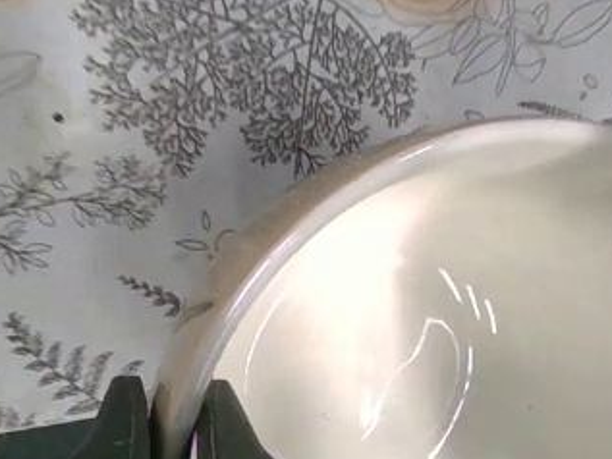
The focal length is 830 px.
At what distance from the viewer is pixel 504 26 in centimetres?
22.4

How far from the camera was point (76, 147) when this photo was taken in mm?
192

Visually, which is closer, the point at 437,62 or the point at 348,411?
the point at 348,411

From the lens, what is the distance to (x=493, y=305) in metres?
0.185

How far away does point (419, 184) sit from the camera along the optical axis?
163 mm

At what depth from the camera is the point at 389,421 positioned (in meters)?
0.190

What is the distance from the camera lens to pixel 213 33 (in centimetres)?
20.1

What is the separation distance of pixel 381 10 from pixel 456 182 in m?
0.070

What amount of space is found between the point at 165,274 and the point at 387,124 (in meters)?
0.068

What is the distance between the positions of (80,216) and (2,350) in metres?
0.037

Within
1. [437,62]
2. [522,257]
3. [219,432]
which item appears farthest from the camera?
[437,62]

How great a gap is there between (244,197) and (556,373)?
82 millimetres

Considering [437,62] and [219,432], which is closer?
[219,432]

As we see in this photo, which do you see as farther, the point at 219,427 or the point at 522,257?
the point at 522,257

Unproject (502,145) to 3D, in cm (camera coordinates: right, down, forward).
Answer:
(3.0, -1.3, 13.4)

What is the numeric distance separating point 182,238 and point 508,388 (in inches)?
3.27

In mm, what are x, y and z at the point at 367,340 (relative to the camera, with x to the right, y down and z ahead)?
(13, 25, 185)

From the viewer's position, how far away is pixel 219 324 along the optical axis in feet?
0.385

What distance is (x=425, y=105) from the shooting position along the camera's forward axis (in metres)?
0.219

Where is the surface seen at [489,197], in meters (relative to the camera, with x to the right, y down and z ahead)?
(0.034, -0.006, 0.165)

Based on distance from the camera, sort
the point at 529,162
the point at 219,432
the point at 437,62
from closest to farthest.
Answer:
the point at 219,432 → the point at 529,162 → the point at 437,62

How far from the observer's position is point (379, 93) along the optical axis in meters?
0.215

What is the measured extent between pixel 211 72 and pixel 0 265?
2.69 inches
